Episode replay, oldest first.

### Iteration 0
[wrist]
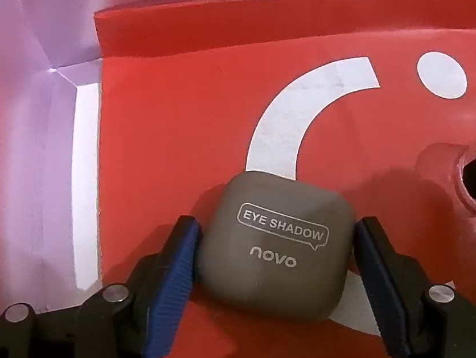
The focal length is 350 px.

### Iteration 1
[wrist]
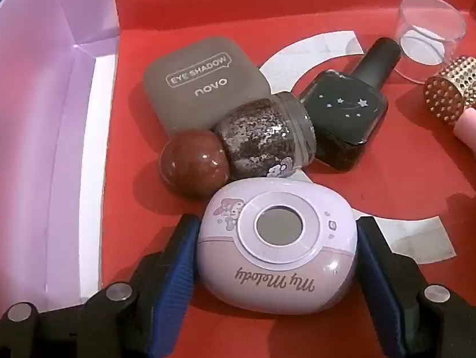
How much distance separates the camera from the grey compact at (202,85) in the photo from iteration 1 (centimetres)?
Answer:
approx. 14.3 centimetres

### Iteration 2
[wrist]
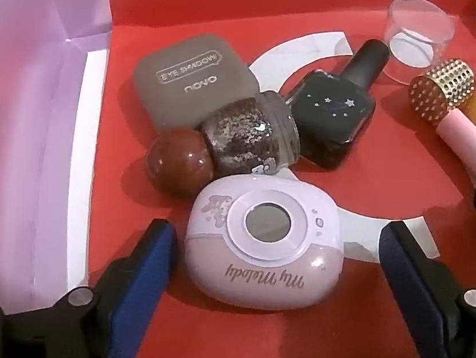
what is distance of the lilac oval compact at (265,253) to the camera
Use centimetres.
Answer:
approx. 9.8 centimetres
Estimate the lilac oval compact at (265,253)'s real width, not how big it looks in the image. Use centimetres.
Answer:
approx. 5.0 centimetres
